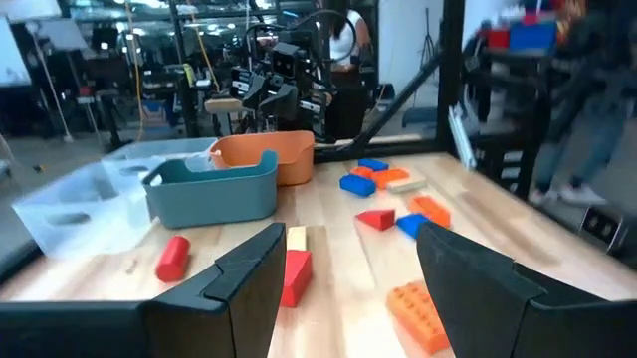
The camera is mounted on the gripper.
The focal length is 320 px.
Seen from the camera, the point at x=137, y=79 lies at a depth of 4.08 metres.
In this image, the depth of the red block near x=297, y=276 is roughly 0.34 metres.
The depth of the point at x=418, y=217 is 0.45 metres.
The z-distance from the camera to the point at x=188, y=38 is 4.02 metres.
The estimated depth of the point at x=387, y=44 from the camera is 4.26 metres.
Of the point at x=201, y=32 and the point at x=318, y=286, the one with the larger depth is the point at x=201, y=32.
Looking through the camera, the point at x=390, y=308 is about 0.32 metres away.
